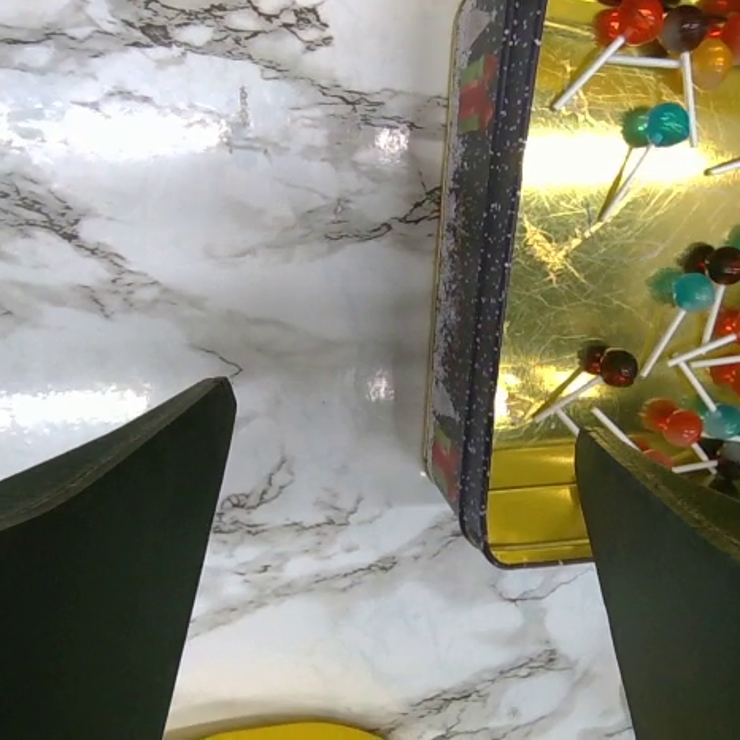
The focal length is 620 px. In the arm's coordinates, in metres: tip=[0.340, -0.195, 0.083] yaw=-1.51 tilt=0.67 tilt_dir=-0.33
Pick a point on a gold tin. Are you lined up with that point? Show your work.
Gold tin: at (480, 447)
Spot straight below the gripper: (349, 372)
Gap right in the image ≈ 0.026 m
Gap up in the image ≈ -0.010 m
Image right, in the arm's axes = (cos(yaw), sin(yaw)) = (cos(-1.51), sin(-1.51)) = (0.061, -0.998)
Image up, in the arm's axes = (-sin(yaw), cos(yaw)) = (0.998, 0.061)
Move = gap right * image right + gap up * image up = 0.026 * (0.061, -0.998) + (-0.010) * (0.998, 0.061) = (-0.008, -0.027) m
Target = tip + move = (0.340, -0.195) + (-0.008, -0.027) = (0.332, -0.222) m
Length of the move = sqrt((-0.008)^2 + (-0.027)^2) = 0.028 m
Lined up (within 0.02 m)? 0.028 >= 0.02, so no
